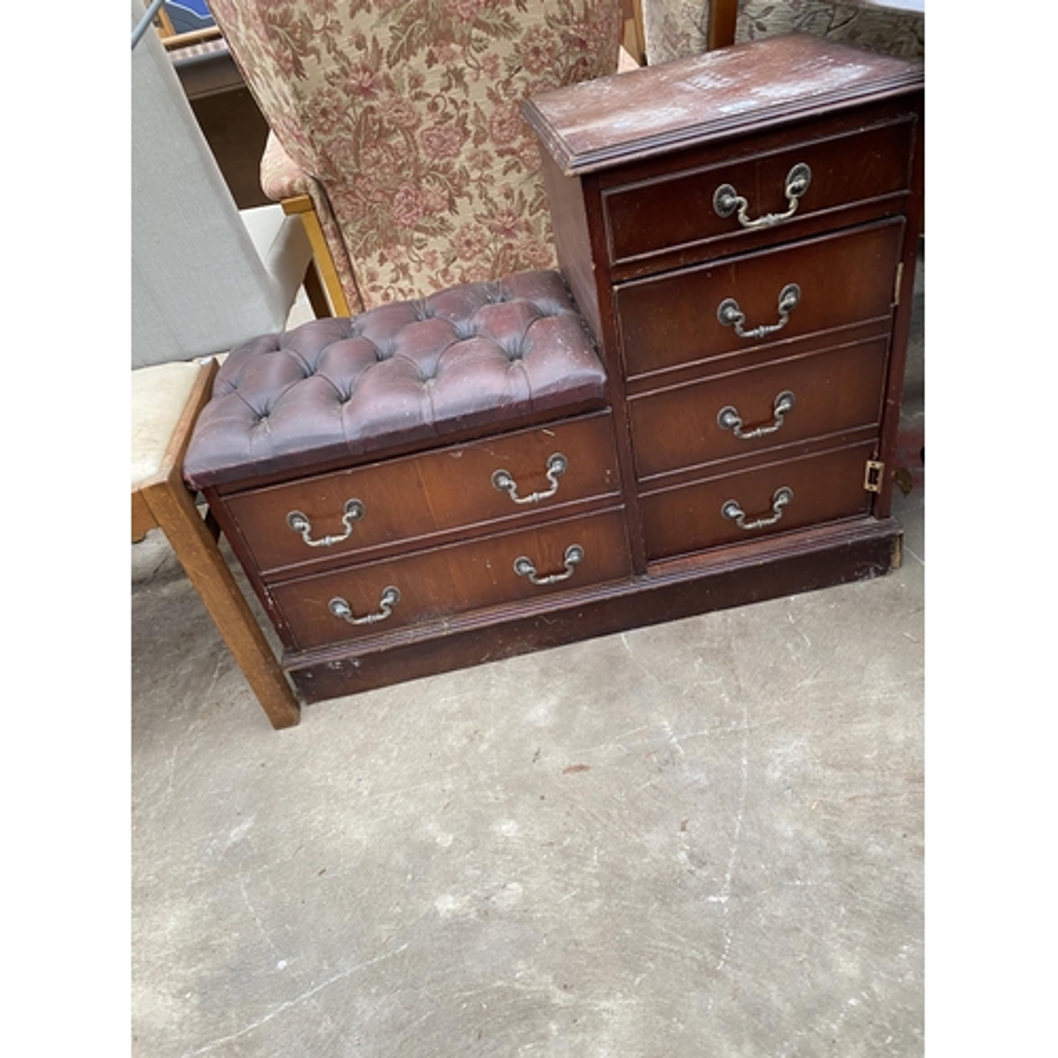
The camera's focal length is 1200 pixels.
Of the wooden panel near <602, 608> and the chest of drawers near <631, 424>, the object with the longer maximum extent is the chest of drawers.
Measured along its longest side, the cabinet top is about 0.46 m.
Of the wooden panel near <602, 608> and the cabinet top, the one farther from the camera is the wooden panel.
